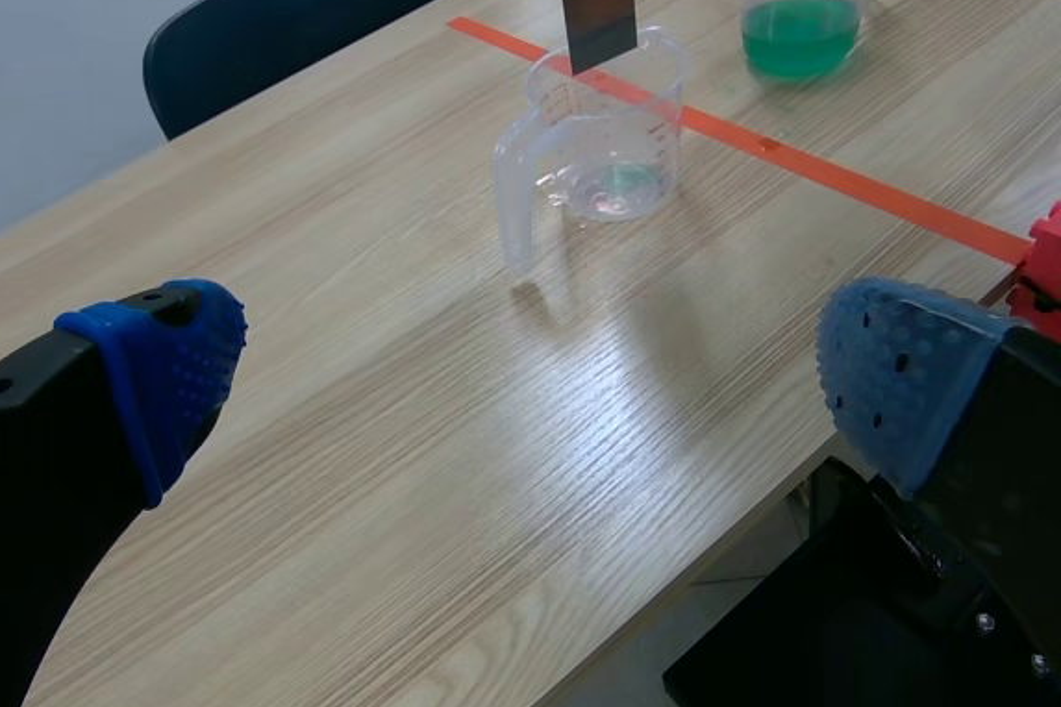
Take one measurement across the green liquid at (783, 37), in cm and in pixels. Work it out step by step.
Physical span ~ 7.3 cm
Endpoints: (743, 37), (856, 37)
Apparent span = 856 - 743 = 113 px
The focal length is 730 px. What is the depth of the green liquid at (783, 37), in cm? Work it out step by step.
Distance from the camera = focal length * physical span / apparent span = 730 * 7.3 / 113 = 47.2 cm
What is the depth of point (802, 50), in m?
0.487
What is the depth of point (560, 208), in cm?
46.9
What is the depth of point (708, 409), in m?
0.338
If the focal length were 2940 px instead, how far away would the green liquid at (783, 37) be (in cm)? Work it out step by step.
Distance from the camera = focal length * physical span / apparent span = 2940 * 7.3 / 113 = 189.9 cm
